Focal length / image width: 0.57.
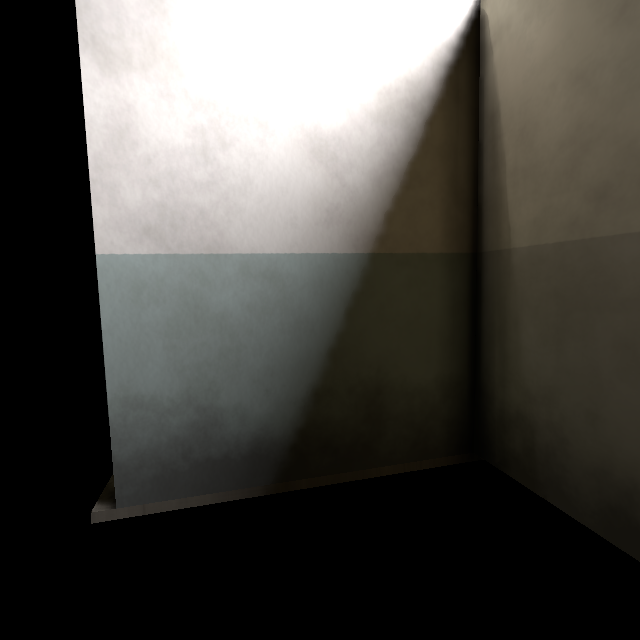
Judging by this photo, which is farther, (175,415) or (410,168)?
(410,168)

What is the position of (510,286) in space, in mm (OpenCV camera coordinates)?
(893, -157, 1764)

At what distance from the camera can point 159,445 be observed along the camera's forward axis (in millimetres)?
1662

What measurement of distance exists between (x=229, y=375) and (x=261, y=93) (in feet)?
4.111

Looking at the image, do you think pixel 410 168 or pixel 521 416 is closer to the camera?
pixel 521 416

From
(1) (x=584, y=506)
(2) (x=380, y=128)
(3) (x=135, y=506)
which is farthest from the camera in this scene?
(2) (x=380, y=128)

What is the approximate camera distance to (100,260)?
1540 millimetres

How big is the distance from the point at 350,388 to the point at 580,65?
1583 mm

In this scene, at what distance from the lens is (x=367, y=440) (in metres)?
1.918

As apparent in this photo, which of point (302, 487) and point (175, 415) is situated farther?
point (302, 487)

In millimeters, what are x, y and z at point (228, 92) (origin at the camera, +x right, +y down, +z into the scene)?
(-391, -972, 1608)

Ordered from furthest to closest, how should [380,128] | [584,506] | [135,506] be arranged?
[380,128] → [135,506] → [584,506]

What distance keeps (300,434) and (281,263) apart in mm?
824

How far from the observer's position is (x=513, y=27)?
1.673m

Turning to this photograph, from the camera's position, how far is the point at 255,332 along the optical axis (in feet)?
5.663

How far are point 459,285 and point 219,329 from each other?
1237mm

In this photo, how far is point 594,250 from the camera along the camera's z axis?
1361mm

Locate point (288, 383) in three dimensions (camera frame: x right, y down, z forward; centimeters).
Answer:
(-15.0, 30.1, 178.6)

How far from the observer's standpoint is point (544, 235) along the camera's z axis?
156.7 cm

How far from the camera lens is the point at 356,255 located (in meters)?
1.817

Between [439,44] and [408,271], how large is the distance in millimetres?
1107

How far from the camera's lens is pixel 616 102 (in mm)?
1263

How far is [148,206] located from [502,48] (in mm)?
1754
